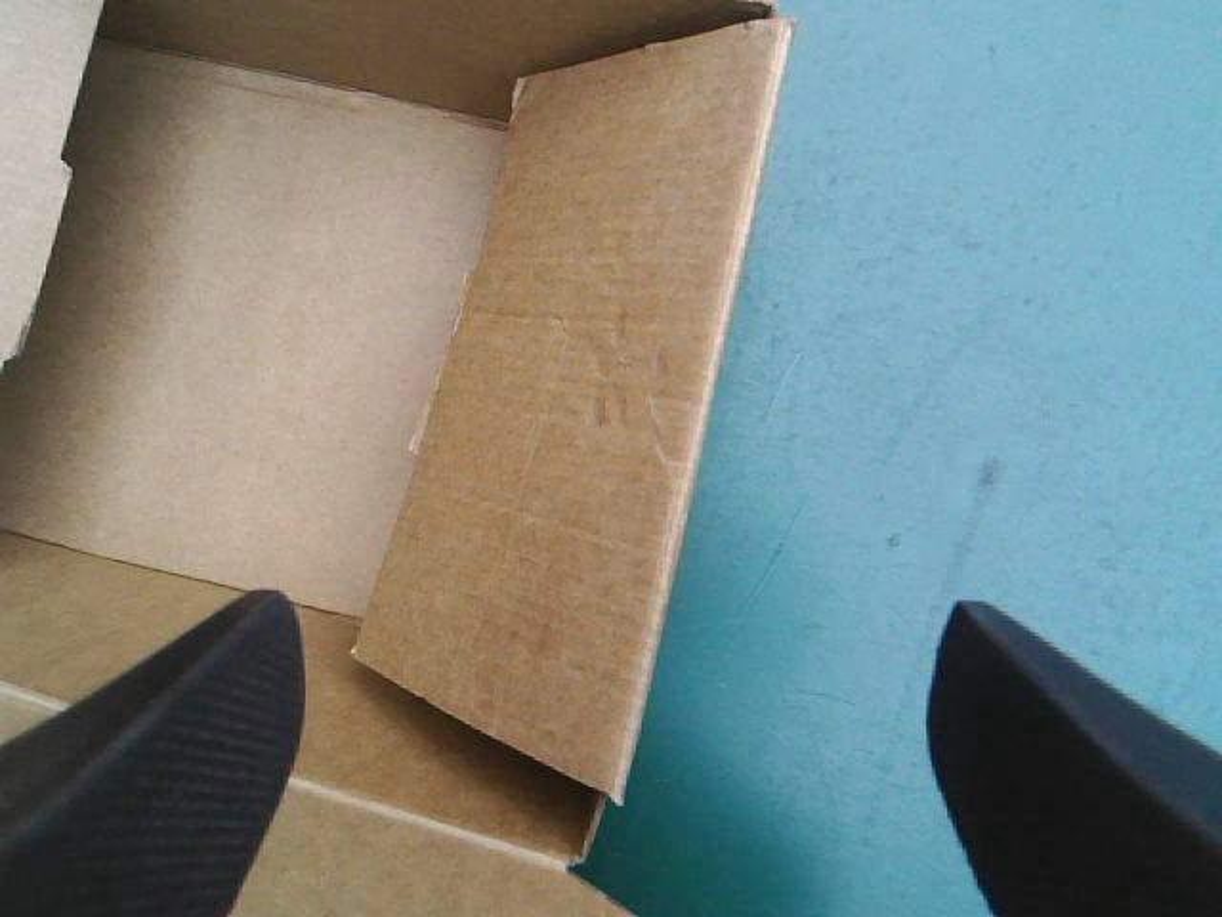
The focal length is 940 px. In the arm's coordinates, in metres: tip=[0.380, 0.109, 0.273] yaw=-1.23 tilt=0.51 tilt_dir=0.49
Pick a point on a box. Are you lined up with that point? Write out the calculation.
Box: pixel (363, 344)
Spot straight below the gripper: (639, 624)
Error right in the image ≈ -0.102 m
Error up in the image ≈ 0.082 m
Image right, in the arm's axes = (cos(yaw), sin(yaw)) = (cos(-1.23), sin(-1.23)) = (0.334, -0.942)
Image up, in the arm's axes = (-sin(yaw), cos(yaw)) = (0.942, 0.334)
Move = error right × image right + error up × image up = -0.102 × (0.334, -0.942) + 0.082 × (0.942, 0.334) = (0.043, 0.123) m
Goal = tip + move = (0.380, 0.109) + (0.043, 0.123) = (0.423, 0.232) m
Length of the move = √(0.043² + 0.123²) = 0.130 m
Lined up (within 0.02 m)? 0.130 ≥ 0.02, so no
